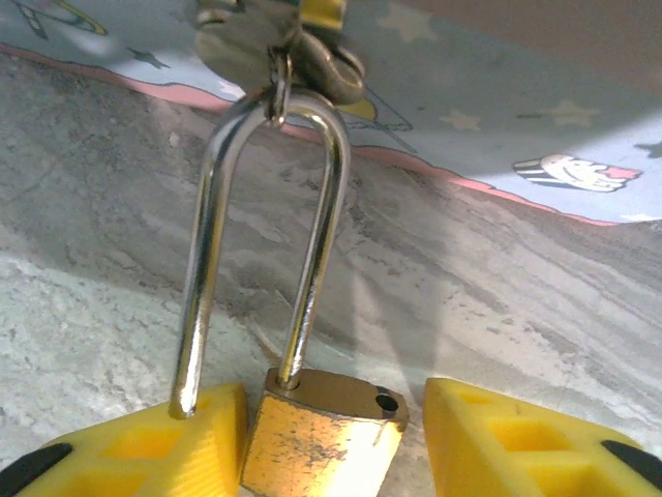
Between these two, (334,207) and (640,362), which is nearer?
(334,207)

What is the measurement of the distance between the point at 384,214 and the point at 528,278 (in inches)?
1.50

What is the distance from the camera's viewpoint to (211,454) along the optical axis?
71 mm

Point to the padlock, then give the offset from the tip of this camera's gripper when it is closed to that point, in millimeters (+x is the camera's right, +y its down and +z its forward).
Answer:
(322, 440), offset (-3, 1, -17)

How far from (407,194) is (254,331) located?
0.05 meters

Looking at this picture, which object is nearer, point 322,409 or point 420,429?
point 322,409

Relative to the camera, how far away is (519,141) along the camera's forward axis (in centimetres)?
6.5

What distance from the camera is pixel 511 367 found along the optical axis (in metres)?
0.10

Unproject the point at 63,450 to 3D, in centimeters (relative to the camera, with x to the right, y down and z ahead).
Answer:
(-4.2, 3.2, 6.3)

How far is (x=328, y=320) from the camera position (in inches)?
3.77

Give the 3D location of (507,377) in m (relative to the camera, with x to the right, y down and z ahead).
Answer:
(0.042, 0.031, 0.097)

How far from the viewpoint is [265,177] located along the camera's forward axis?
9.5cm

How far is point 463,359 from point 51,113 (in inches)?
4.47

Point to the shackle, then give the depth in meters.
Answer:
(208, 260), 0.058 meters

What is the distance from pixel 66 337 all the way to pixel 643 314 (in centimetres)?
13.9

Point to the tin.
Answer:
[465,93]

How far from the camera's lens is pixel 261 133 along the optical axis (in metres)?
0.10

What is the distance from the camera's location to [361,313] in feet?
0.32

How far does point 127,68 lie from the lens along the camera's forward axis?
0.08m

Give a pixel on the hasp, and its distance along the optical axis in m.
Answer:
(311, 53), 0.050 m

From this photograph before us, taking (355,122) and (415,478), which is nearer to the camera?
(355,122)
